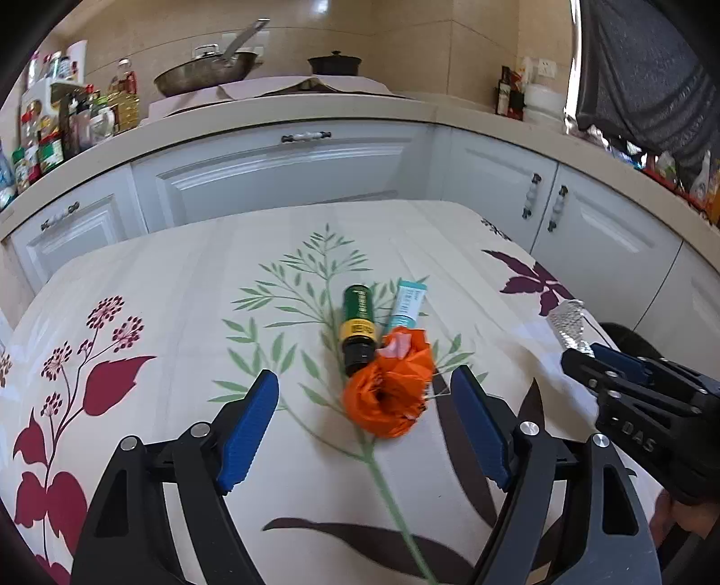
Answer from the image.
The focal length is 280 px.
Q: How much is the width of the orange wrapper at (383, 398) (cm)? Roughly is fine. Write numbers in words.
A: four centimetres
